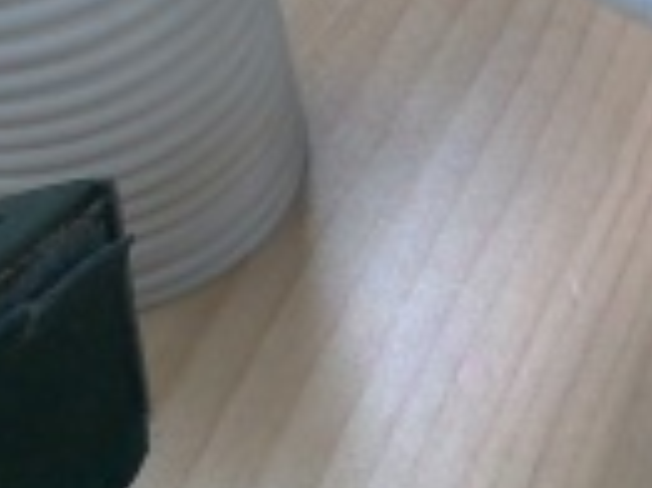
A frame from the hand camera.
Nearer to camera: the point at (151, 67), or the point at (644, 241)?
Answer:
point at (151, 67)
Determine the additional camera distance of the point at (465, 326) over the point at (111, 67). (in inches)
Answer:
1.3
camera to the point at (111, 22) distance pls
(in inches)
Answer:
6.1
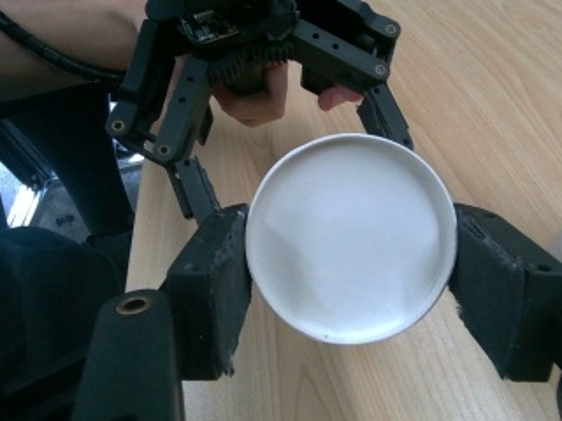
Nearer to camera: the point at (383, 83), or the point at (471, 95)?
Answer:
point at (383, 83)
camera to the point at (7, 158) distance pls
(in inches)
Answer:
48.1
